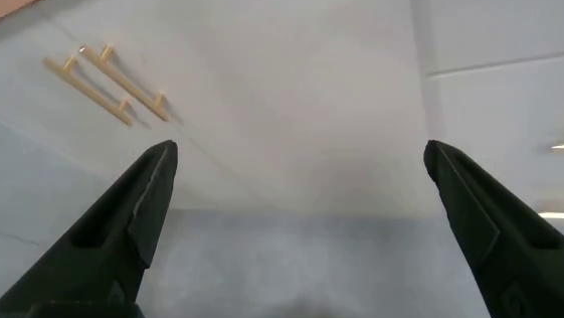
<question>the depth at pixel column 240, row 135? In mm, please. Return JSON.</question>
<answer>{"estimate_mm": 563}</answer>
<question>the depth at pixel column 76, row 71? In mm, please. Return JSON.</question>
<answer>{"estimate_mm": 486}</answer>
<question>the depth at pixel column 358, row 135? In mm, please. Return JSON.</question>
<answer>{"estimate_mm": 491}</answer>
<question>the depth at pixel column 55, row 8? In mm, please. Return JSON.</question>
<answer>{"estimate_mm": 385}</answer>
